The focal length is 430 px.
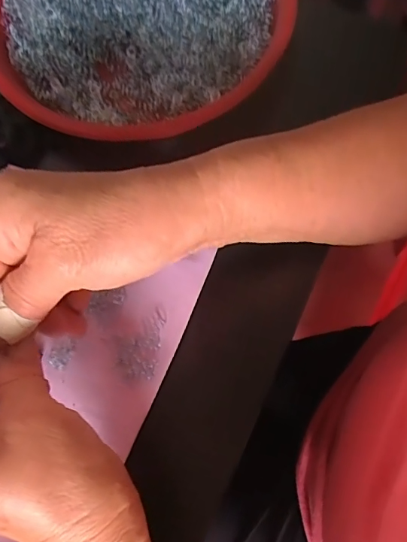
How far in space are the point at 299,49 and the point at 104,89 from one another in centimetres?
20.3

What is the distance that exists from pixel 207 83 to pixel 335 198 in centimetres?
15.4

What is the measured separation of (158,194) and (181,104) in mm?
163

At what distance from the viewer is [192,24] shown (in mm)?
353

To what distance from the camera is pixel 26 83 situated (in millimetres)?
376

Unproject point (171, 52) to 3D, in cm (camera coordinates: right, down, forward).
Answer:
(-2.0, -15.3, 35.2)

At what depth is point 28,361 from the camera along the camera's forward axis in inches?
8.84

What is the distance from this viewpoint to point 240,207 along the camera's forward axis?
8.90 inches

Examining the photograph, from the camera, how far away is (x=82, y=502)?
0.585ft

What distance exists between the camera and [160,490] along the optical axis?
1.163 feet

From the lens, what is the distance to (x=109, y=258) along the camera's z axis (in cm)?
20.4

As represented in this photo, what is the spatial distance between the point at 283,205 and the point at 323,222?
0.099 feet

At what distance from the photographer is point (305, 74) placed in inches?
19.04

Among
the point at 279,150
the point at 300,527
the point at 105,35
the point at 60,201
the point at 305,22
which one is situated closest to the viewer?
the point at 60,201

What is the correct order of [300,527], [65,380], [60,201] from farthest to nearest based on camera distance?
[300,527] → [65,380] → [60,201]

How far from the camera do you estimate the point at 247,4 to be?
1.203ft

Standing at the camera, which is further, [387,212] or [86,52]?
[86,52]

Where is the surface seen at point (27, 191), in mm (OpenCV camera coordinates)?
(-72, -31, 199)

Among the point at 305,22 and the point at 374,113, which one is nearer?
the point at 374,113

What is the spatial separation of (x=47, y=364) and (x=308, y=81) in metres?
0.393

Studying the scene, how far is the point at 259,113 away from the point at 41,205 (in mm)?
413

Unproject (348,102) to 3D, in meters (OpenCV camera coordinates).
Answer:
(0.165, -0.182, 0.507)

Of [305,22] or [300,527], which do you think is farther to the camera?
[305,22]
